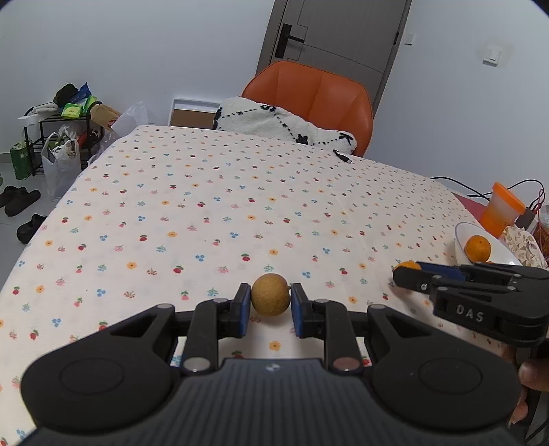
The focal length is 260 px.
From the viewpoint of this photo, the flower-print tablecloth at pixel (213,205) is twenty-six centimetres away.
From the viewpoint of this photo, point (247,166) is thirty-five centimetres away.
From the viewpoint of this photo, point (258,226) is twenty-five centimetres away.
From the viewpoint of this photo, point (476,204) is fifty-five centimetres away.
From the viewpoint of this photo, point (340,292) is twenty-one centimetres away.
From the viewpoint of this photo, point (381,113) is one hundred fifty-five centimetres away.
